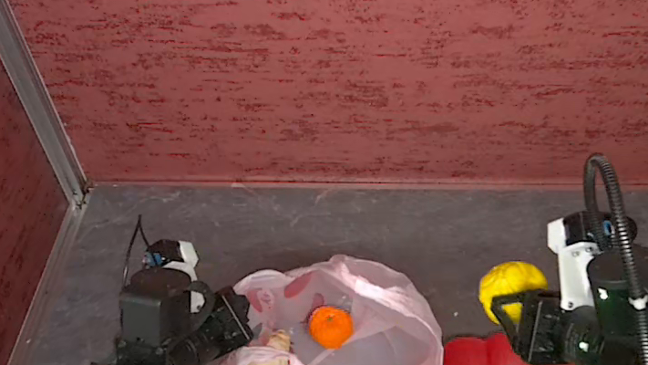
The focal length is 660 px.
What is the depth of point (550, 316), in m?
0.615
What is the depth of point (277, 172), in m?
1.255
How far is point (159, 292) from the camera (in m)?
0.616
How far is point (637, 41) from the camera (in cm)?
103.5
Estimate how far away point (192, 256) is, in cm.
76.6
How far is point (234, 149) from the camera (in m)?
1.204
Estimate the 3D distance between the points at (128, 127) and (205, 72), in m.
0.200
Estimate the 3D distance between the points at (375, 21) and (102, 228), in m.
0.601
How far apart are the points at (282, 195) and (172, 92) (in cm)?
26.5
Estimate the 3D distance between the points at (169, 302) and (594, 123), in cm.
84.1
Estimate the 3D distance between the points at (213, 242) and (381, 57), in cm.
43.0
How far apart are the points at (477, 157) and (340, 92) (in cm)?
29.0
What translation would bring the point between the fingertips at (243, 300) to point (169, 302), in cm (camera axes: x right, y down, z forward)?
-3.1, -1.5, -21.5
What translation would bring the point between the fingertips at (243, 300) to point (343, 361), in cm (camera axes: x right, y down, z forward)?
12.1, 10.7, 17.5
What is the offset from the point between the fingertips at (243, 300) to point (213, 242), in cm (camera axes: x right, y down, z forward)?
-11.2, -7.8, 32.6
